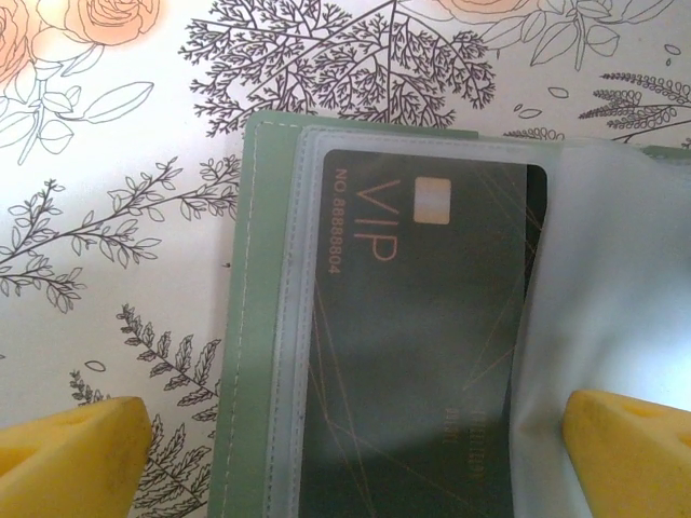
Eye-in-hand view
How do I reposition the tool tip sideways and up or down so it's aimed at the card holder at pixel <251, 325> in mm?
25 millimetres left / 15 millimetres up
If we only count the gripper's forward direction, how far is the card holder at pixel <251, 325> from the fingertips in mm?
13 millimetres
